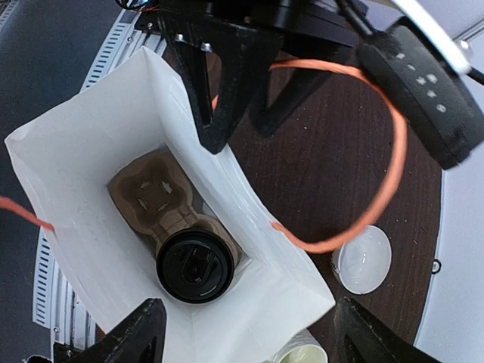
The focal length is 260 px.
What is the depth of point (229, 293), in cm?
26.8
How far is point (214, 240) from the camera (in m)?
0.28
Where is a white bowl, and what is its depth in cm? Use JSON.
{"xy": [360, 265], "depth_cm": 42.2}
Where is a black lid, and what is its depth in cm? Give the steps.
Location: (195, 266)
Edges: (156, 266), (234, 266)
Size in the image = 234 - 156 = 78 px
True size ≈ 8.8 cm
Distance = focal length · true size / size in the image = 260 · 8.8 / 78 = 29.3 cm
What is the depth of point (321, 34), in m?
0.09
